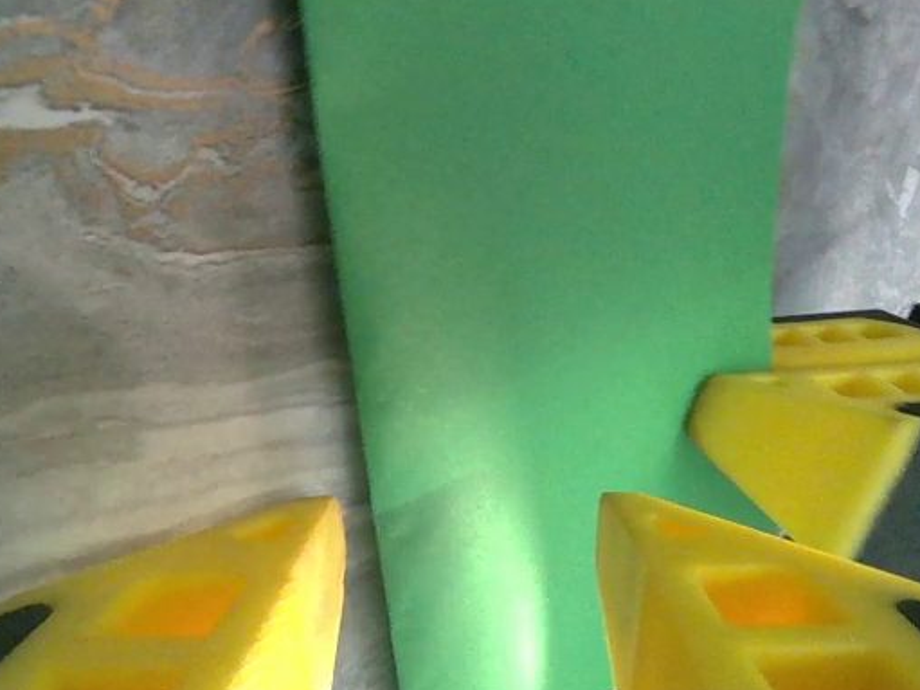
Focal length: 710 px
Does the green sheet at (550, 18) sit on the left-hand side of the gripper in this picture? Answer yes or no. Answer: No
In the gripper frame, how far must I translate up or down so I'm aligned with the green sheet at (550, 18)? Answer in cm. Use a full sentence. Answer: In gripper coordinates, the vertical delta from the gripper's pointing axis to the green sheet at (550, 18) is 6.1cm up.
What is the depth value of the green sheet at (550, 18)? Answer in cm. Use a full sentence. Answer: In this image, the depth of the green sheet at (550, 18) is roughly 9.5cm.
